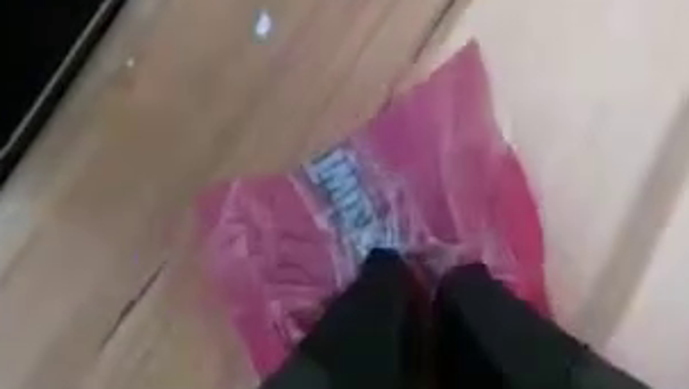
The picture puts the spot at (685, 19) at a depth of 9 centimeters.
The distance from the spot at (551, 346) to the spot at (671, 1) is 5 centimeters.
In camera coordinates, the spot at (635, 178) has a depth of 9 centimeters.
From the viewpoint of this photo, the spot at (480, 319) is 8 centimeters away.
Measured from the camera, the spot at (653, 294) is 9 centimeters away.
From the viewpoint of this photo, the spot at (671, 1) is 9 centimeters away.
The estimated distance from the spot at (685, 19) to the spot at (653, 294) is 3 centimeters.
